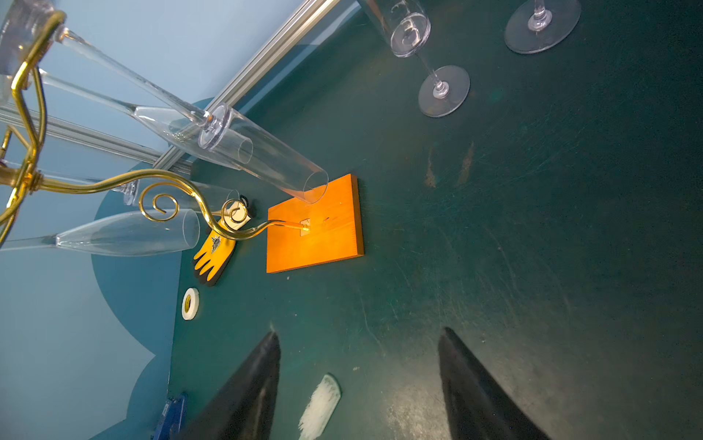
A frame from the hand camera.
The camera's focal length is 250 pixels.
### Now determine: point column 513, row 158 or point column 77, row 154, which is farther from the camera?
point column 77, row 154

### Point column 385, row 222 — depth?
358 mm

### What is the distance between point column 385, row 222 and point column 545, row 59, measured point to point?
258 mm

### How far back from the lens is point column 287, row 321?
435 mm

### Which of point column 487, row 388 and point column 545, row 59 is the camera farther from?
point column 545, row 59

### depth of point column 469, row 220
291 mm

